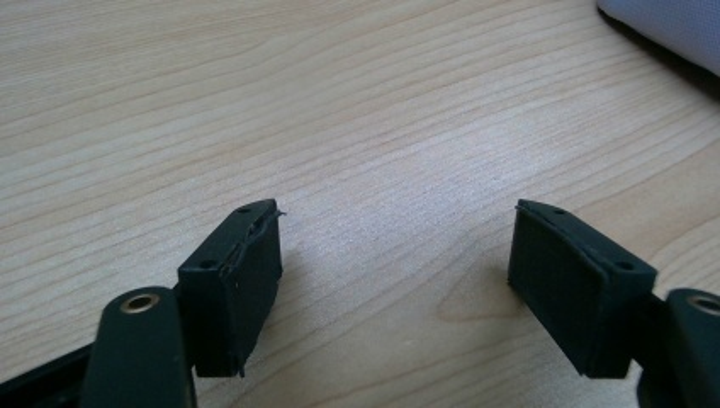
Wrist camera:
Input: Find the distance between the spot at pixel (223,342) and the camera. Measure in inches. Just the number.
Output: 2.7
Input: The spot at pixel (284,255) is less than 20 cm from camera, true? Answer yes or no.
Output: yes
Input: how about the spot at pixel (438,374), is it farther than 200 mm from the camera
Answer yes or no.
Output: no
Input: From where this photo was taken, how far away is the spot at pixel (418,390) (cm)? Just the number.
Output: 9.4
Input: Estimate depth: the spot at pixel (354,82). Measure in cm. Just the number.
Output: 14.6
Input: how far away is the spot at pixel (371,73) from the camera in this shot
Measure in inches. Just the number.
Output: 5.9
